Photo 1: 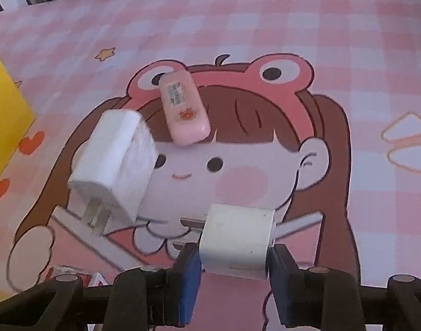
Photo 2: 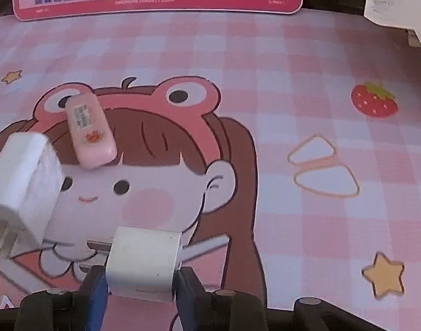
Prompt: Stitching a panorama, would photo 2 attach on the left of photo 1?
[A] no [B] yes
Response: [A] no

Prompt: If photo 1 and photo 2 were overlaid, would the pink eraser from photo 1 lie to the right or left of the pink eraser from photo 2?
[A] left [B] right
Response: [B] right

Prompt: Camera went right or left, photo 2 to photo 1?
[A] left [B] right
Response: [A] left

